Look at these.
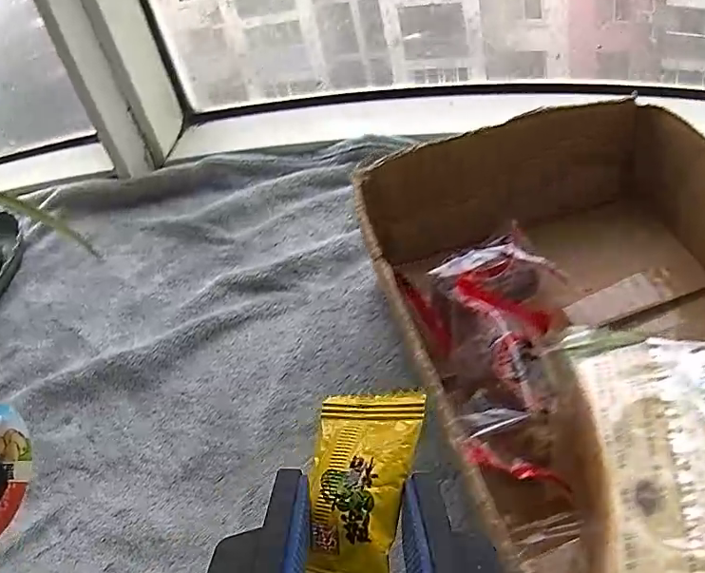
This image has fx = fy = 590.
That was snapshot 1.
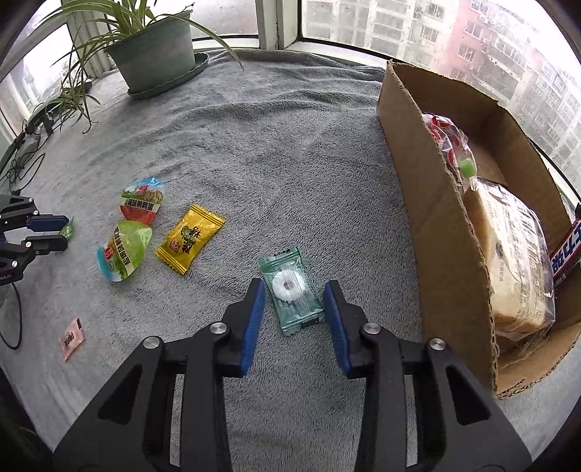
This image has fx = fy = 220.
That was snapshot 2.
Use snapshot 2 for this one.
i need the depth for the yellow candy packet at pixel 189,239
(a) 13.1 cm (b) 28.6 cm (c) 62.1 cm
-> (a)
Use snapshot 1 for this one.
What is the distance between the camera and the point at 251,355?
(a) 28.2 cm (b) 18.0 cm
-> (a)
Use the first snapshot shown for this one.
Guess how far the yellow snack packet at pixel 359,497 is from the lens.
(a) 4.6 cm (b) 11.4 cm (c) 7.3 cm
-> (b)
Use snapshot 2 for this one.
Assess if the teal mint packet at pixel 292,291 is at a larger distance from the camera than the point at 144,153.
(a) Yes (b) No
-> (b)
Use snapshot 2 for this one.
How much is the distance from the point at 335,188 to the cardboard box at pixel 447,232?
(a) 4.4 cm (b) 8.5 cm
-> (b)
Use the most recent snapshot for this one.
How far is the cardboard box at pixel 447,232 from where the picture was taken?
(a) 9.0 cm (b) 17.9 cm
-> (a)
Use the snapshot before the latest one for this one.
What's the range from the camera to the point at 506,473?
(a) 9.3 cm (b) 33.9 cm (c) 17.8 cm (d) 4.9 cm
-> (c)
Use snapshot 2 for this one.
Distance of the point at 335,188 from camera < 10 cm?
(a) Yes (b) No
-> (b)
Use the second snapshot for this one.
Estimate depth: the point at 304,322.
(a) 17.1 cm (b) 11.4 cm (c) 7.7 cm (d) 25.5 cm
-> (b)
